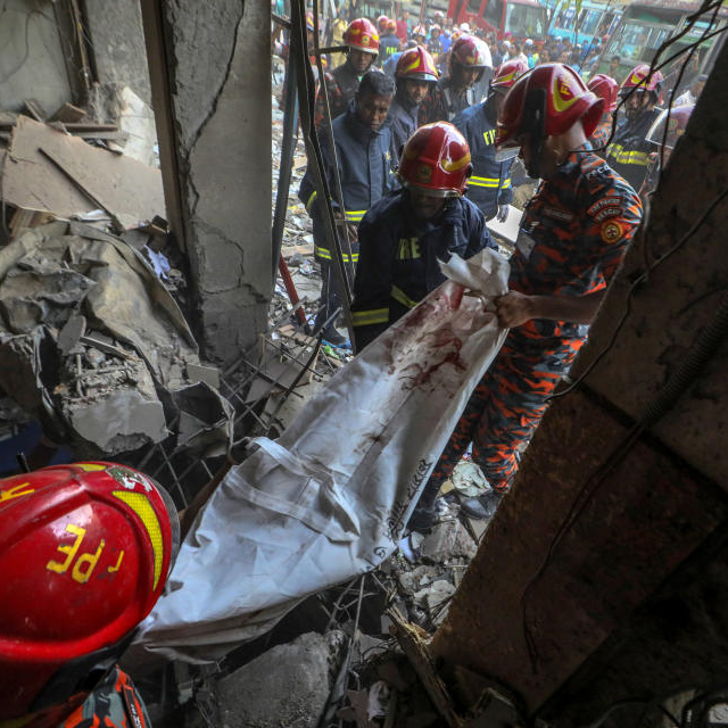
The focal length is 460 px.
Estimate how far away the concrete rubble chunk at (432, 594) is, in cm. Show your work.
Endpoints: (417, 606), (452, 584)
Physical size ≈ 24.5 cm
Size in the image = √((452 - 417)² + (606 - 584)²) = 41 px
Depth = focal length × physical size / size in the image = 460 × 24.5 / 41 = 274.9 cm
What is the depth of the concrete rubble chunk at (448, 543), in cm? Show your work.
Endpoints: (419, 546), (477, 546)
Physical size ≈ 37.9 cm
Size in the image = 477 - 419 = 58 px
Depth = focal length × physical size / size in the image = 460 × 37.9 / 58 = 300.6 cm
